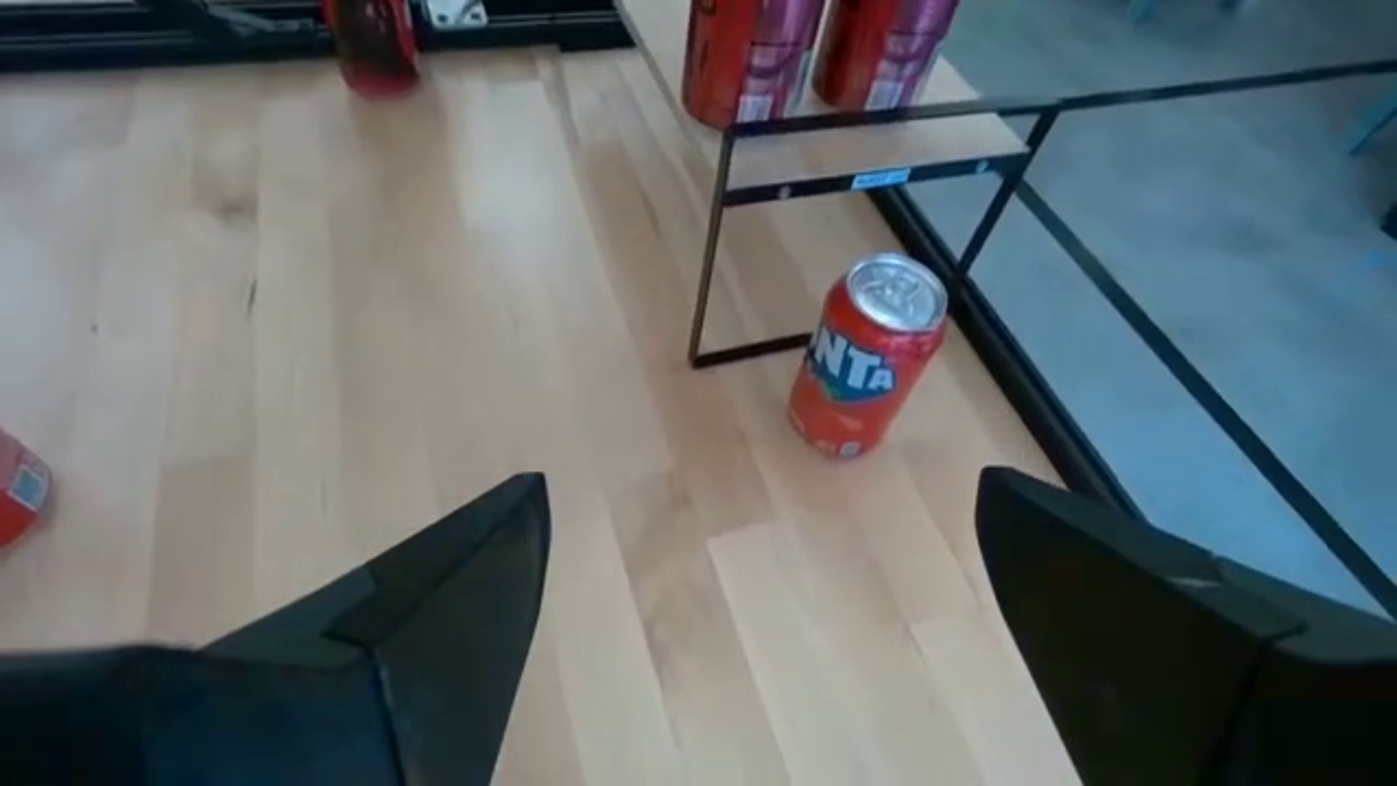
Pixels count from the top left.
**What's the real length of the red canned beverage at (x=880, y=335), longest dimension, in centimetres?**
Maybe 12.6 cm.

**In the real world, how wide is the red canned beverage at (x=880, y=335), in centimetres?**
About 6.0 cm across.

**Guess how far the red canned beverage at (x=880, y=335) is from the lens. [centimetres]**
It's about 36.0 cm away.

